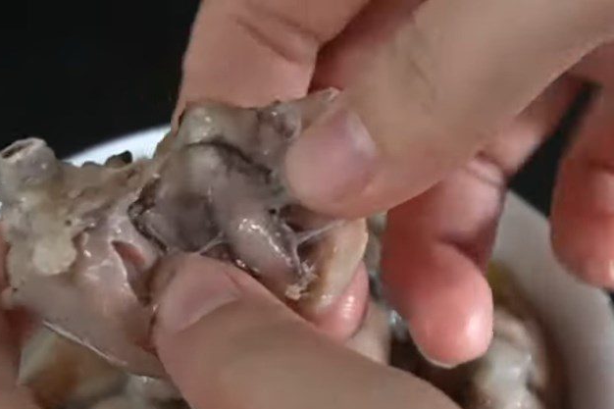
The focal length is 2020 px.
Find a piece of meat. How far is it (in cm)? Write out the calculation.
Pixel: (165, 217)
Edge pixels: (9, 252), (362, 223)
Size in pixels = √((362 − 9)² + (252 − 223)²) = 354 px
True size ≈ 5.6 cm
Depth = focal length × true size / size in pixels = 2020 × 5.6 / 354 = 32.0 cm
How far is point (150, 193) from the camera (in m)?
0.321
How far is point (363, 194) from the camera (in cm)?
30.3
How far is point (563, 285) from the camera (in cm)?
42.8
